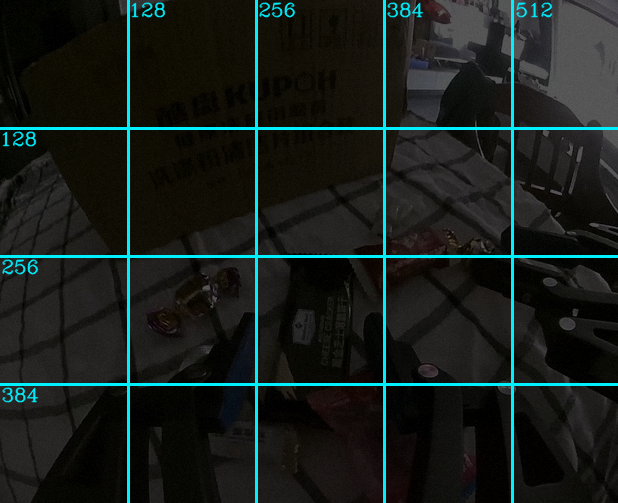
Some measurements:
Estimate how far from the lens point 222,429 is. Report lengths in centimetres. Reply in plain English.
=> Point 222,429 appears at a camera distance of 6.1 cm.
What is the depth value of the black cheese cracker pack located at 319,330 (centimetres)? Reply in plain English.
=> Seen from the camera, the black cheese cracker pack located at 319,330 lies at a depth of 12.9 cm.
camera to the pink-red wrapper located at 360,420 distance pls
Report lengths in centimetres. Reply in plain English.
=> The camera is separated from the pink-red wrapper located at 360,420 by 8.9 cm.
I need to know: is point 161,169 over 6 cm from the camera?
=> Yes
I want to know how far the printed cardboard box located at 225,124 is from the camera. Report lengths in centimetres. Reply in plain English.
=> The printed cardboard box located at 225,124 lies at roughly 13.4 cm from the camera.
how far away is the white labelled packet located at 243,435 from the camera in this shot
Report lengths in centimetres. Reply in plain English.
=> Looking through the camera, the white labelled packet located at 243,435 is about 9.6 cm away.
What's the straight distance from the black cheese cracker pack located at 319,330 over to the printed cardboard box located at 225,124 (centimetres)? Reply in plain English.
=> In the real scene, the black cheese cracker pack located at 319,330 and the printed cardboard box located at 225,124 are separated by 11.8 cm, point to point.
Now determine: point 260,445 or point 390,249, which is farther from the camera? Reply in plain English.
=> Of point 260,445 and point 390,249, the one farther from the camera is point 390,249.
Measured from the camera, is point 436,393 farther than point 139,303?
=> No
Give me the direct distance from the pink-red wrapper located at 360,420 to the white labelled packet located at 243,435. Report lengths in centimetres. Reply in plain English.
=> The distance separating the pink-red wrapper located at 360,420 and the white labelled packet located at 243,435 is roughly 5.0 cm.
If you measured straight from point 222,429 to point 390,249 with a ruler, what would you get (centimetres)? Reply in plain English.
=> The actual distance between point 222,429 and point 390,249 is close to 12.0 cm.
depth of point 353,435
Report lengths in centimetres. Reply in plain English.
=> The distance from the camera to point 353,435 is 8.5 cm.
